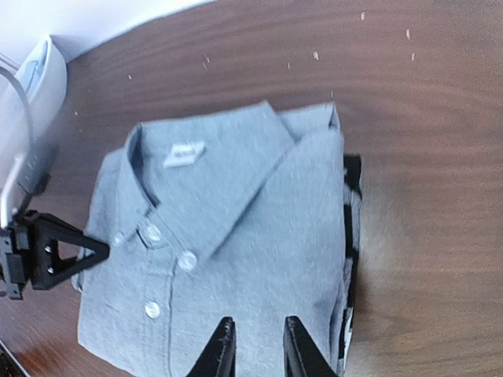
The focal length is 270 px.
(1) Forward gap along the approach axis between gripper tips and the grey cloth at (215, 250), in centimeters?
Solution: Around 7.4 centimeters
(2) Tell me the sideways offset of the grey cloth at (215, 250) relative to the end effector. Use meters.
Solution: Left by 0.027 meters
